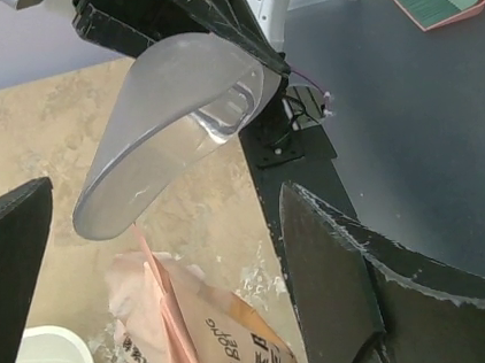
Q: In a straight line, how far is the litter box located at (53, 357) from the fingertips?
A: Roughly 444 mm
Q: How far must I translate sideways so my jaws align with the bag located at (189, 334)?
A: 8 mm to the right
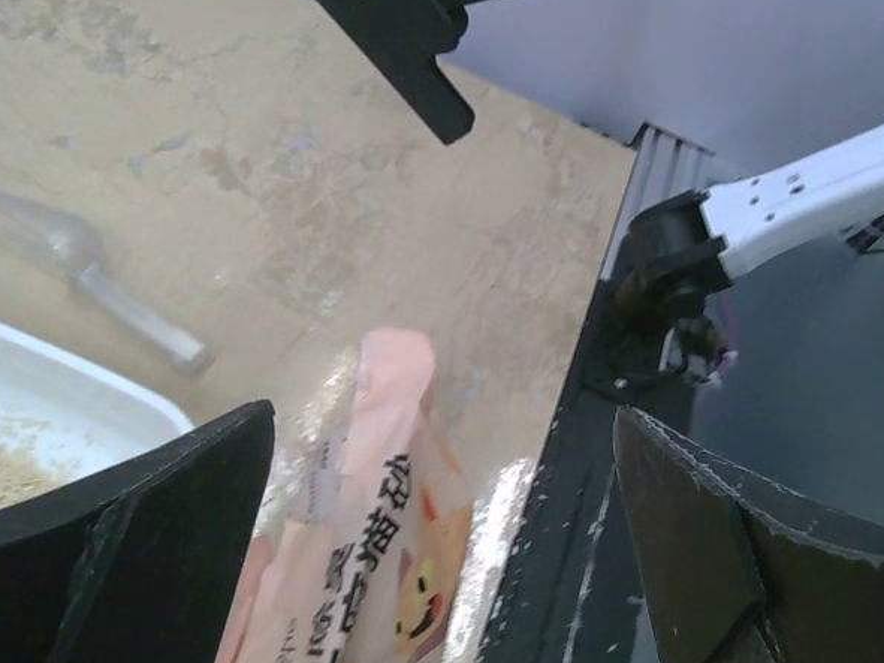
Q: In a straight line, how far is the litter box located at (65, 413) from the fingertips?
A: Roughly 404 mm
Q: How far must I translate sideways so my jaws align with the orange-pink litter bag located at (350, 575)?
A: 49 mm to the left
